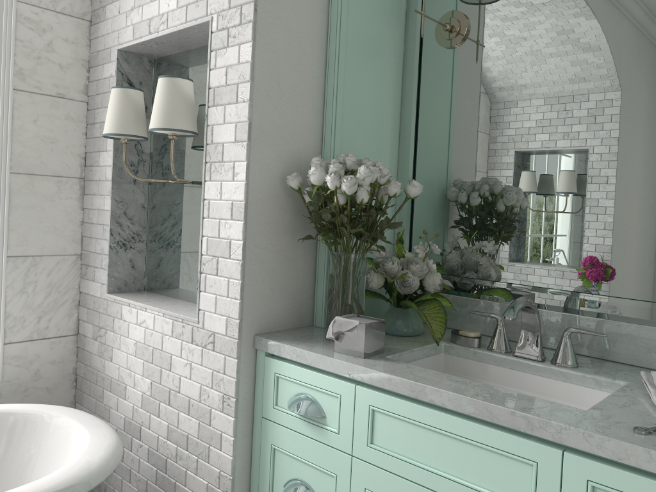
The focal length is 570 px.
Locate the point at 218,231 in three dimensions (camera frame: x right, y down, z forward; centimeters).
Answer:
(-39, 3, 200)

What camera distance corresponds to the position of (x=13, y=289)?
98.9 inches

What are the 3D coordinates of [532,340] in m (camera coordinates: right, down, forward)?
(0.66, 0.38, 1.84)

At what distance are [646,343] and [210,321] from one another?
1.44 metres

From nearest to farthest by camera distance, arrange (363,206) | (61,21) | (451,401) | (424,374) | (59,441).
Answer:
1. (451,401)
2. (424,374)
3. (363,206)
4. (59,441)
5. (61,21)

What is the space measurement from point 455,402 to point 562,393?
19.8 inches

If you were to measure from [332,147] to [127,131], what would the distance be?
0.85m

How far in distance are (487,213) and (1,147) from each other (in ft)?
6.73

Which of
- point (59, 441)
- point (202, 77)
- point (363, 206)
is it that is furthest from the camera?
point (202, 77)

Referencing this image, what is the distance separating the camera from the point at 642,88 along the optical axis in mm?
1817

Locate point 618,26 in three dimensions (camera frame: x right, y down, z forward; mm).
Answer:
(956, -644, 1868)

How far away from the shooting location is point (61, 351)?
105 inches

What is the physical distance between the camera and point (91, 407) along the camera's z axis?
2.63 meters

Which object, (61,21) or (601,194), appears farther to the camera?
(61,21)

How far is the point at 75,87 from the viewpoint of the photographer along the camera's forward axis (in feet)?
8.74

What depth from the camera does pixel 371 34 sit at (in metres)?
2.26

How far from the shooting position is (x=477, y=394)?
1435 mm

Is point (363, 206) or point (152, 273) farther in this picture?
point (152, 273)

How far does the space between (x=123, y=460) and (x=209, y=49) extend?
5.72 feet

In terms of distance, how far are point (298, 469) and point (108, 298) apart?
1221mm

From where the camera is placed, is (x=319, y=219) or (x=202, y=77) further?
(x=202, y=77)

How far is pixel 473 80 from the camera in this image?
2.22 metres

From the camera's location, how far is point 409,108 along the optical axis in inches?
94.5
